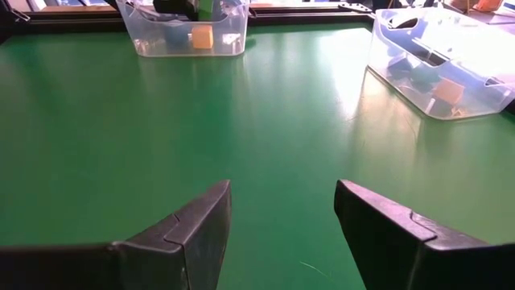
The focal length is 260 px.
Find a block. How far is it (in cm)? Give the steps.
Pixel: (203, 31)
Edge pixels: (202, 25), (202, 48)
Size in pixels = 48 - 25 = 23 px
True size ~ 3.6 cm
Distance from the camera = focal length * true size / size in pixels = 260 * 3.6 / 23 = 40.7 cm
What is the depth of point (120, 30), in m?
0.52
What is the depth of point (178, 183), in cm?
24.4
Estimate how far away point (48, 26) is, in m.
0.48
